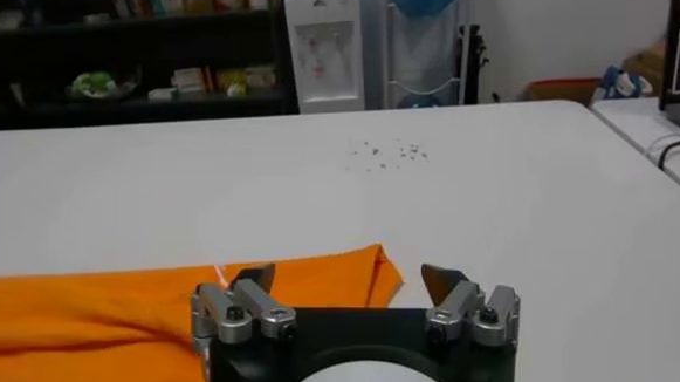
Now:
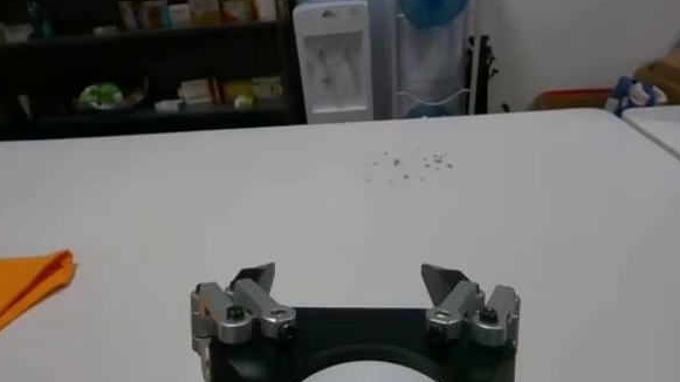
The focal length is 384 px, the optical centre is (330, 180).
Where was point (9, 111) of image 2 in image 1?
[2, 100]
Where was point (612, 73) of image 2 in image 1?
[601, 62]
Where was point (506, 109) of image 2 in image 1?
[495, 99]
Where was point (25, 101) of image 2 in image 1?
[17, 89]
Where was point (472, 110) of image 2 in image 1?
[462, 100]
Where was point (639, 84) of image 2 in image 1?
[626, 75]
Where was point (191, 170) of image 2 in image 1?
[181, 159]
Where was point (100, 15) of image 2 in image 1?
[91, 3]
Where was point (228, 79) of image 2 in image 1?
[221, 67]
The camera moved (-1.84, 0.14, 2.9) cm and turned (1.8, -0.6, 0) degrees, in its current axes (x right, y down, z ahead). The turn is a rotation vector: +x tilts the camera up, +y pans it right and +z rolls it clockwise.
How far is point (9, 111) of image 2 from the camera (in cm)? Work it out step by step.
Match in image 1: (2, 100)
Lens distortion: small
Corrected for the turn = (2, 100) rotated by (-1.8, 0.6, 0) degrees = (11, 113)
Shift in x = 11 − 9 = 2 px, too small to triangulate
Depth ≈ 213.0 cm
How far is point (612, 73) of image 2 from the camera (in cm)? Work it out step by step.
Match in image 1: (601, 62)
Lens distortion: small
Corrected for the turn = (601, 62) rotated by (-1.8, 0.6, 0) degrees = (605, 74)
Shift in x = 605 − 612 = -7 px, too small to triangulate
Depth ≈ 186.1 cm
